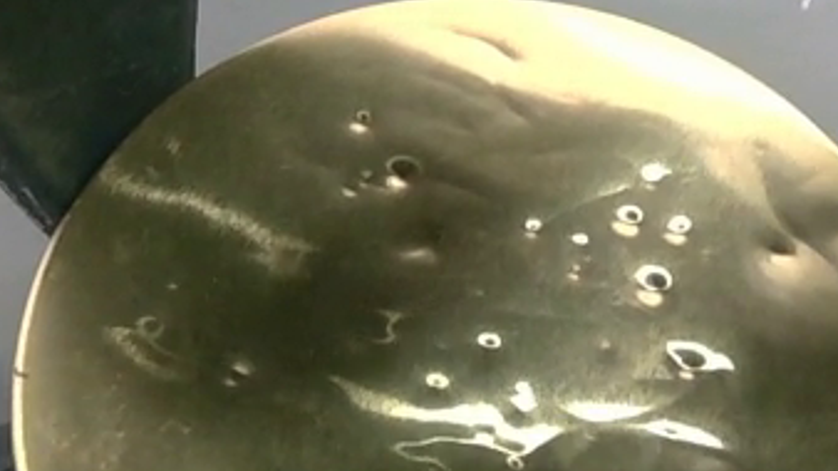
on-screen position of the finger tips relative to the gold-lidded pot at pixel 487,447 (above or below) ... above
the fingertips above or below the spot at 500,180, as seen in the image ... below
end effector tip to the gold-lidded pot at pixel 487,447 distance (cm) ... 7.4
